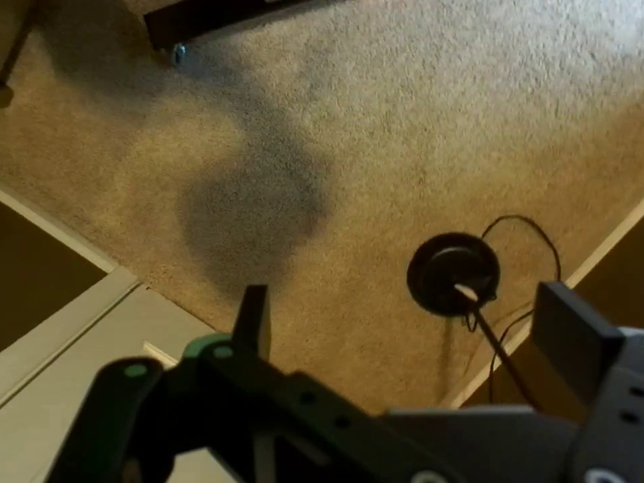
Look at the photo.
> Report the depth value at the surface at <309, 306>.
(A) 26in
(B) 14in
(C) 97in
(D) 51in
(D)
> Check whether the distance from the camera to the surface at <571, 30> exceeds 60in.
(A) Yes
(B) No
(B)
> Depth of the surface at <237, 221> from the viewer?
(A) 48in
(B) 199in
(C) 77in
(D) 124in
(A)
